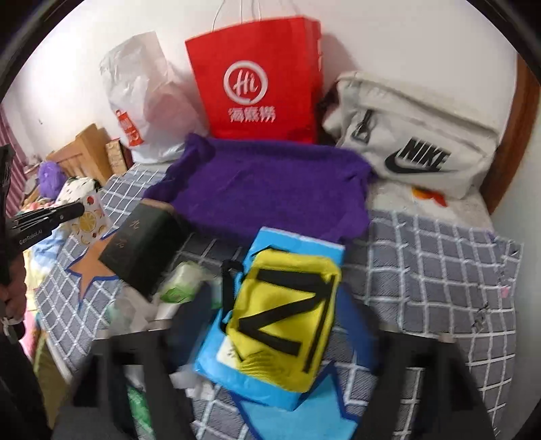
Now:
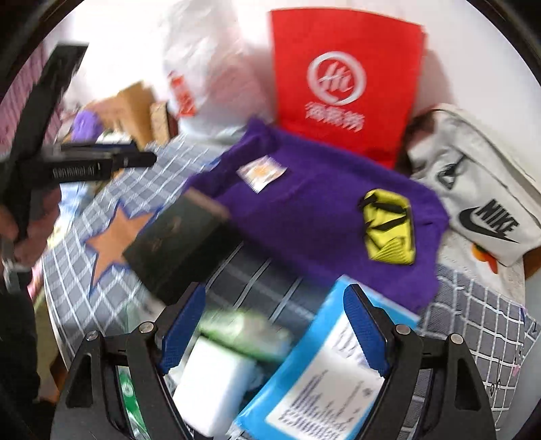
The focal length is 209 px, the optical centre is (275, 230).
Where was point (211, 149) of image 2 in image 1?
[161, 169]
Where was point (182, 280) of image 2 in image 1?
[146, 266]
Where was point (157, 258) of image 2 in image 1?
[124, 251]
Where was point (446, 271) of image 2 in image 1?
[383, 214]
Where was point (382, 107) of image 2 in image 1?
[287, 94]
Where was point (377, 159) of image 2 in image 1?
[296, 139]
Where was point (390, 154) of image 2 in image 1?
[306, 132]
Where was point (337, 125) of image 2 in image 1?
[256, 120]
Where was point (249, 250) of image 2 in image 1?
[199, 237]
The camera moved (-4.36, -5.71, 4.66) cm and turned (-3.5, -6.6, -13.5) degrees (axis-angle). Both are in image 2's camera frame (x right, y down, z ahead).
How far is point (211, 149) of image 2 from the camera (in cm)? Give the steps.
In image 1: (161, 169)
Lens distortion: too large to triangulate
Estimated depth: about 39.4 cm
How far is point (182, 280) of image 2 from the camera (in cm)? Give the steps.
In image 1: (146, 266)
Lens distortion: too large to triangulate
Estimated depth: about 19.8 cm
